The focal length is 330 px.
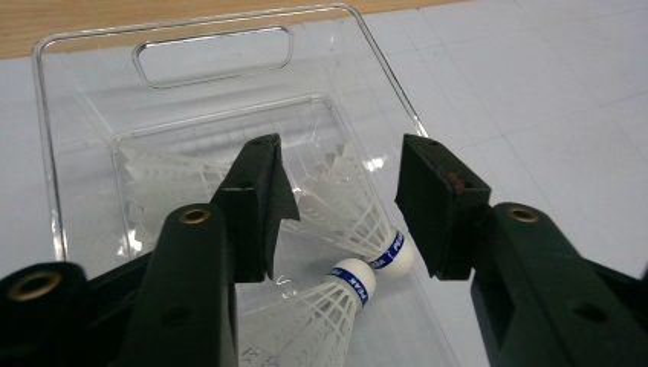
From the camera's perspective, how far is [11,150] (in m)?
0.197

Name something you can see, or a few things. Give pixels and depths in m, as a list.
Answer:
- bin (78,146): 0.205 m

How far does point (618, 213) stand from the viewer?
0.257 metres

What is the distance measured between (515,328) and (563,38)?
0.394m

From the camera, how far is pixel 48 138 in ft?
0.412

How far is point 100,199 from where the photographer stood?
193mm

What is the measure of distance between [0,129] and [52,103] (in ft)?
0.348

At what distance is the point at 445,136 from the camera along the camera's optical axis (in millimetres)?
260

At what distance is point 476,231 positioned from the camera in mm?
81

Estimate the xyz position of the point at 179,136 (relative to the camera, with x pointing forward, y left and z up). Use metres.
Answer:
(0.220, 0.096, 0.031)

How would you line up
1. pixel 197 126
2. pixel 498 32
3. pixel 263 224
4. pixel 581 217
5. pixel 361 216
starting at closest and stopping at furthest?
pixel 263 224
pixel 361 216
pixel 197 126
pixel 581 217
pixel 498 32

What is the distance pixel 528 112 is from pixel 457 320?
0.195m

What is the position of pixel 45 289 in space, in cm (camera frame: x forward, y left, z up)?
(5.7, 4.9, -1.8)

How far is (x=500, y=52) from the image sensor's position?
12.39 inches

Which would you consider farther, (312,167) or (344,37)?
(344,37)

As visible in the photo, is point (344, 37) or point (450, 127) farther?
point (344, 37)

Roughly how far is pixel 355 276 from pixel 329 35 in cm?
21.0

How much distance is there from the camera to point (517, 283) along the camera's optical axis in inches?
2.41
